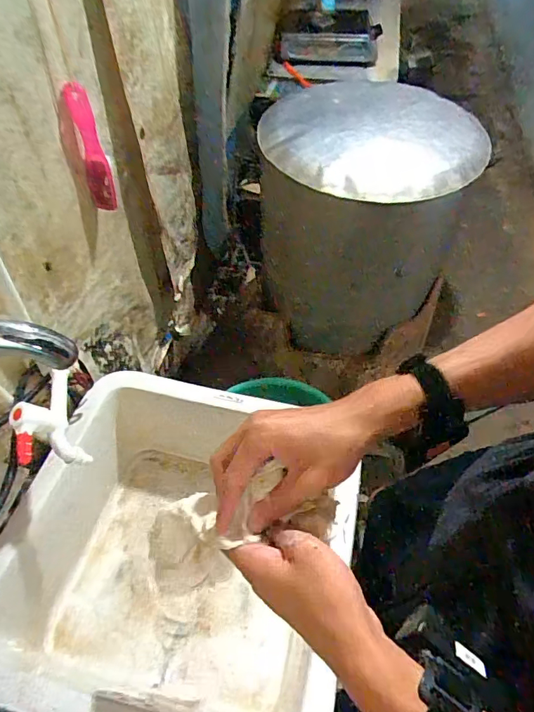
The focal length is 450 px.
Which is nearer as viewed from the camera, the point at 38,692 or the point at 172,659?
the point at 38,692

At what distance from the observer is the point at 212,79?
126.8 centimetres

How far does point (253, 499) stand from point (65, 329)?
1.690 ft

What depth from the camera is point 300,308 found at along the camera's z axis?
105.5 cm

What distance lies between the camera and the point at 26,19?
20.84 inches

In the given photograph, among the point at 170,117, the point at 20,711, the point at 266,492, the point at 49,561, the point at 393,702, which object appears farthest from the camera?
the point at 170,117

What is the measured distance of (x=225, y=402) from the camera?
0.742 m

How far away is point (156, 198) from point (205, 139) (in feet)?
1.339

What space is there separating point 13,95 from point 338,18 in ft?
5.750

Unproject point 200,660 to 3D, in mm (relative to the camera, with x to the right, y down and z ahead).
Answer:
(-96, 441, 657)

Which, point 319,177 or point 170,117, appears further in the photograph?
point 170,117

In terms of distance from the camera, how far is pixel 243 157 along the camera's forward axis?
1392 mm

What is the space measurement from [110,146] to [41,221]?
7.63 inches

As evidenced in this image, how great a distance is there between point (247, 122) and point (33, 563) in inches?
46.31

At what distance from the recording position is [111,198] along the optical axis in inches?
29.70

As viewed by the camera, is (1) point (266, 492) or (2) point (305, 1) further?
(2) point (305, 1)

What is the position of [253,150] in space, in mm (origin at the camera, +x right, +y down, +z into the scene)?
(-40, -633, 1402)

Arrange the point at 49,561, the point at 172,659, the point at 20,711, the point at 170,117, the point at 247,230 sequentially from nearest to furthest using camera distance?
the point at 20,711 → the point at 172,659 → the point at 49,561 → the point at 170,117 → the point at 247,230

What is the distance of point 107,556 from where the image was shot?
754 millimetres

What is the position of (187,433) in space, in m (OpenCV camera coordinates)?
(-0.156, 0.151, 0.888)

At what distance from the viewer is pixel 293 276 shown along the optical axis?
3.259 ft

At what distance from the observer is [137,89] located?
76.9 cm

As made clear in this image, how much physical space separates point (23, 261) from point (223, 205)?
0.942m
